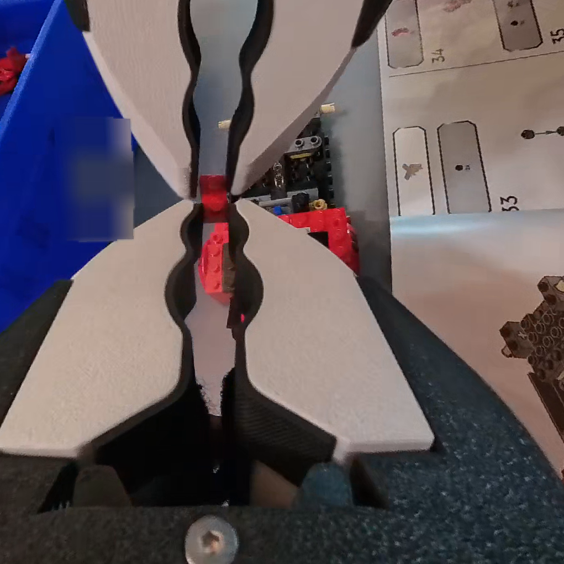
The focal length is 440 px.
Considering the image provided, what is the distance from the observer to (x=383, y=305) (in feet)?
0.303

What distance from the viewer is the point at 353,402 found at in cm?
7.4

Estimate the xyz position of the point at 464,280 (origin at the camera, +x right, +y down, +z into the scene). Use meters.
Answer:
(0.068, -0.002, 0.188)

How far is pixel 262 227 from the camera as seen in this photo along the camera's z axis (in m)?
0.111

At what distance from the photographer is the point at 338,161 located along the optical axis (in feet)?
0.777

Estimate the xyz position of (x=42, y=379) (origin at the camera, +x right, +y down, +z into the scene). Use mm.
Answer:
(-40, 16, 70)

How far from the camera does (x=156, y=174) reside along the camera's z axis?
0.849ft

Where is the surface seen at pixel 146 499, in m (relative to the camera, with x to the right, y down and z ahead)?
(-0.059, 0.090, 0.191)

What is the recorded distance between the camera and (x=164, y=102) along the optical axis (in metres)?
0.105

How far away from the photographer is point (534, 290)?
182 mm

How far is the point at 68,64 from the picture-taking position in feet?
0.598

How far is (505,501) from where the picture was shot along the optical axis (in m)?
0.065
